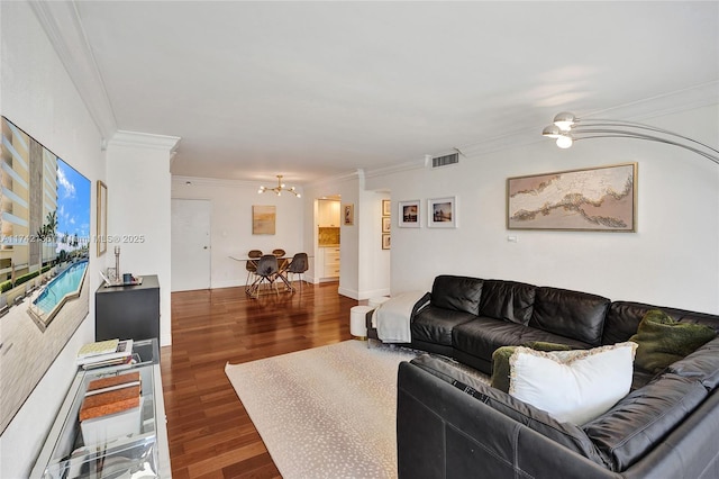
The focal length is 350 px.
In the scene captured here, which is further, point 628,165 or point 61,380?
point 628,165

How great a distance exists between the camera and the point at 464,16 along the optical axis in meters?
1.69

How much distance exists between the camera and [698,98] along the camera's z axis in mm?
2602

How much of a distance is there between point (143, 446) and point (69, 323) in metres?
0.84

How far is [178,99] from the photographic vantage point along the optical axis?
276 cm

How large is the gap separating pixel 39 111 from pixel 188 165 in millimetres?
4723

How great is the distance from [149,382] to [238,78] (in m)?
2.00

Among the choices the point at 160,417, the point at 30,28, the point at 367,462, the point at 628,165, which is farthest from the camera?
the point at 628,165

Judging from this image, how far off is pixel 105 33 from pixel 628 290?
4226 millimetres

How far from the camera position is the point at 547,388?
133 cm

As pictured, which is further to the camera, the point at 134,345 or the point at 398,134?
the point at 398,134

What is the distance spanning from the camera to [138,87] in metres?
2.53

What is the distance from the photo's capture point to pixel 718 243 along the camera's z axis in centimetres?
257

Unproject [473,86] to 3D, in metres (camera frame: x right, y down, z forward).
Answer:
(0.83, -1.12, 2.53)

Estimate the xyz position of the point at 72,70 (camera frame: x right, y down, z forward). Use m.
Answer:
(-1.63, -0.96, 1.97)

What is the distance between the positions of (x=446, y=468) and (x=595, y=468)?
0.61 metres

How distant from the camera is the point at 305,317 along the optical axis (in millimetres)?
5258

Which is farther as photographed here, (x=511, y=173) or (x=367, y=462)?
(x=511, y=173)

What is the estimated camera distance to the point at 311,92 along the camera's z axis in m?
2.64

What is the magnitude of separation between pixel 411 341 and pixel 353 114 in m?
2.35

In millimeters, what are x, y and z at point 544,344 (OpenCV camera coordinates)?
(1092, 621, 2049)

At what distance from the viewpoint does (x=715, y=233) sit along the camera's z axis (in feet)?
8.50

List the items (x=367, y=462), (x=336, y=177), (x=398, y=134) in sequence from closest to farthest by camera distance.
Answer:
(x=367, y=462) < (x=398, y=134) < (x=336, y=177)
